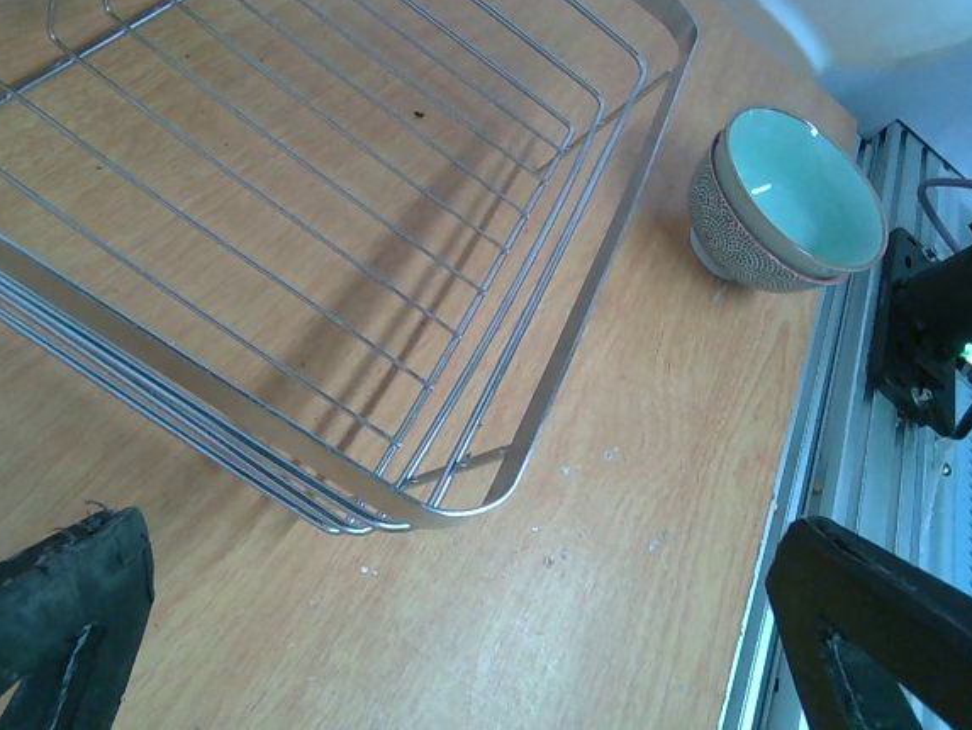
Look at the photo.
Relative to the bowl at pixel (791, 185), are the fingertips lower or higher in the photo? lower
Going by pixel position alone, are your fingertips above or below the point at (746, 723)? above
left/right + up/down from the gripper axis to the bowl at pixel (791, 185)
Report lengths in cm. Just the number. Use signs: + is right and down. +21.3, +3.9
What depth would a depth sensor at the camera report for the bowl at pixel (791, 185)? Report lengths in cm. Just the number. 43.2
